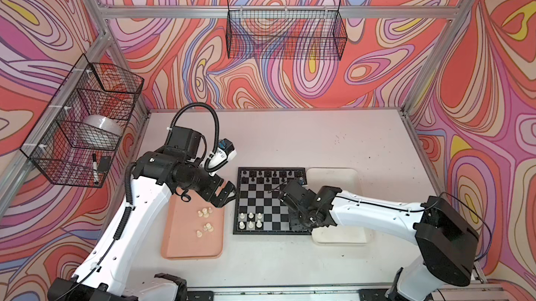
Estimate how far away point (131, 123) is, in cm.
116.0
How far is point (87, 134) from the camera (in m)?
0.72
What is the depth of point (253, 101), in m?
1.25
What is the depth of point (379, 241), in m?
0.87
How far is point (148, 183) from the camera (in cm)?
48.4
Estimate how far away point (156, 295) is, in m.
0.56
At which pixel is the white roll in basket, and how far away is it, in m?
(94, 130), 0.706 m
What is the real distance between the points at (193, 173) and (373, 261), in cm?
61.6
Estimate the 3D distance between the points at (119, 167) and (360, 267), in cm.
92.7
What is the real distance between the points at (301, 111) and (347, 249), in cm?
63.6
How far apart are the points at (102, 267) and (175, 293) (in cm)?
30.1
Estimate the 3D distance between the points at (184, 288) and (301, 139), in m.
0.68
